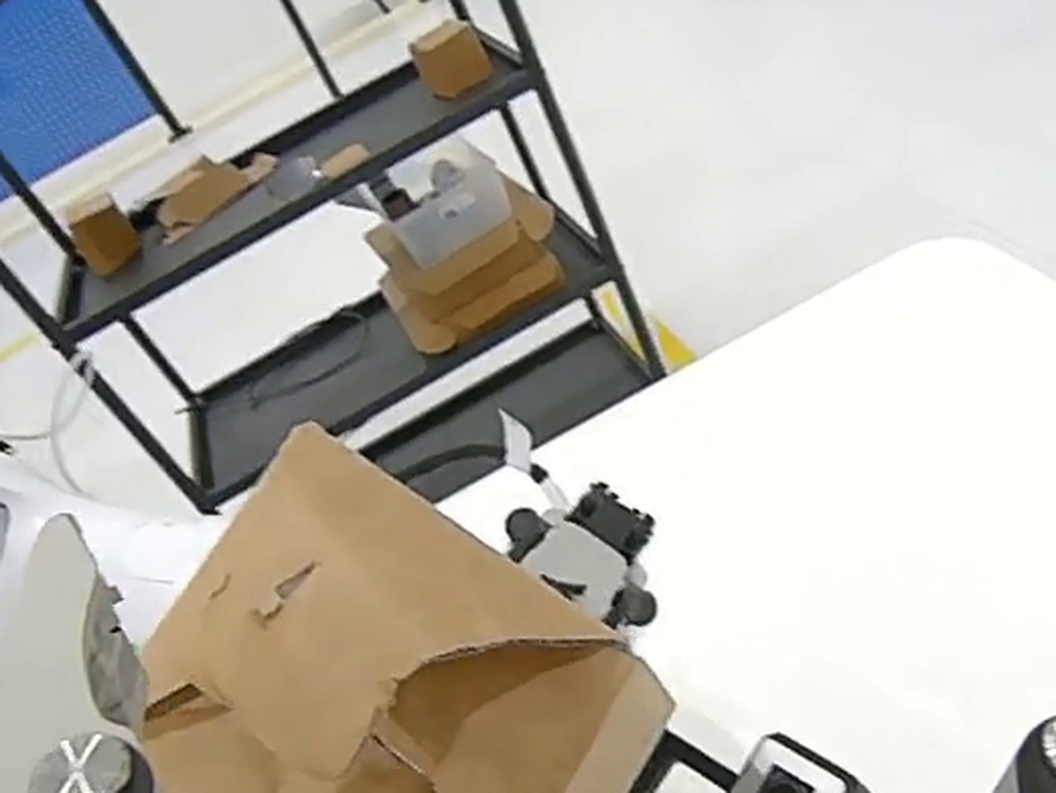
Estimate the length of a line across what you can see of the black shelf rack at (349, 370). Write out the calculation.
Real size ~ 80.9 cm
Opposite edges: (44, 336), (532, 46)
Apparent size = sqrt((532 - 44)**2 + (336 - 46)**2) = 568 px
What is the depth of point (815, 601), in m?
0.558
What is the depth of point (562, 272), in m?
1.487
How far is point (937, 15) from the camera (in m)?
2.475
